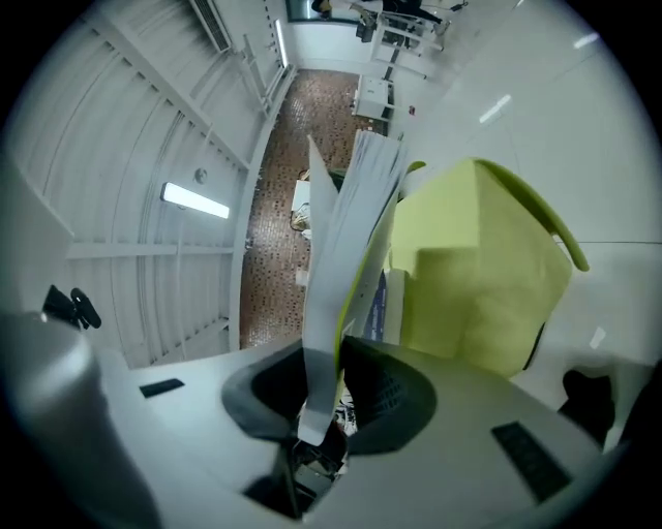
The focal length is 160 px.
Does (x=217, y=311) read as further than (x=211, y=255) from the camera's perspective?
Yes

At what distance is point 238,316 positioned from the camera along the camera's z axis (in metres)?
2.860

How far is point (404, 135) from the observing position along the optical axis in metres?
1.910

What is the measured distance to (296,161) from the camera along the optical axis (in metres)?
2.817

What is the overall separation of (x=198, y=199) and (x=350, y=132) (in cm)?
316.0

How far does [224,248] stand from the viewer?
257.7 centimetres

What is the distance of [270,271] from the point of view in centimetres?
288.9

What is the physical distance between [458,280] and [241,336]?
3.789m

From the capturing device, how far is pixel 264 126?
9.016ft

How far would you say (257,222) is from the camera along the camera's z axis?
9.344 ft

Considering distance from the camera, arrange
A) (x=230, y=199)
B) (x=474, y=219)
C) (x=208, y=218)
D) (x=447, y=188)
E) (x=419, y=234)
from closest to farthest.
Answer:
(x=474, y=219), (x=447, y=188), (x=419, y=234), (x=208, y=218), (x=230, y=199)

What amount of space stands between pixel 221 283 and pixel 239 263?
613mm

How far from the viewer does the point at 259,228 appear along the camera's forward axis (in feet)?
9.361

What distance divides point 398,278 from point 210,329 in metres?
3.520

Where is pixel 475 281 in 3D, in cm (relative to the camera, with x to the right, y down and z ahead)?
(18.0, 2.1, 15.6)

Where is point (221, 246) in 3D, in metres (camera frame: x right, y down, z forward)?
(-2.153, -0.354, 2.661)

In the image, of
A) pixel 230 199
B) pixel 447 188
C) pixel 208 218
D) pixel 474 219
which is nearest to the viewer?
pixel 474 219

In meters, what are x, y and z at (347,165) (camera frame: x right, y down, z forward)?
(0.287, -1.983, 2.822)

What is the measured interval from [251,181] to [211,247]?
1.578 metres

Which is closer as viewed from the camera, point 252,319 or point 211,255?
point 211,255

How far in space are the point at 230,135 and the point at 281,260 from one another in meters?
2.574

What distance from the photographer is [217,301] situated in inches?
108.97
